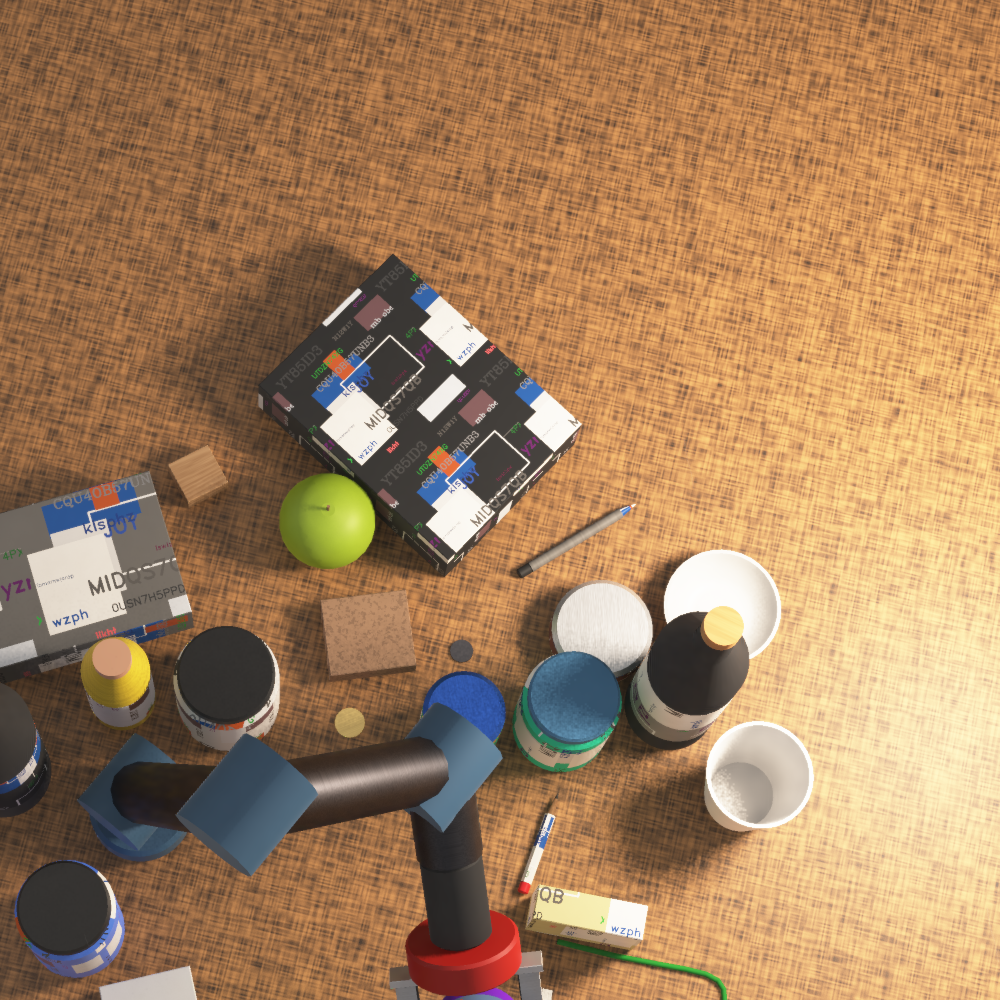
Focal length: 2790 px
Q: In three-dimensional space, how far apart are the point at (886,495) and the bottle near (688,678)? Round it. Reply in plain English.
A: Approximately 0.4 m.
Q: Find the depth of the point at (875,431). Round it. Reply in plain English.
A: Depth: 2.4 m.
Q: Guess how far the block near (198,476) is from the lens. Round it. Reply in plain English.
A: The camera is 2.4 m from the block near (198,476).
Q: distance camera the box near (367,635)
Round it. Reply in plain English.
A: The box near (367,635) sits about 2.3 m away.
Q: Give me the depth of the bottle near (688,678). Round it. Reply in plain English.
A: Roughly 2.1 m.
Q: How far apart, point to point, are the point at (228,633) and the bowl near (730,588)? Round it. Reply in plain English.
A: Around 0.4 m.
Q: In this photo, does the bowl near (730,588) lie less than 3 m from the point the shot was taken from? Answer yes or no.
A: Yes.
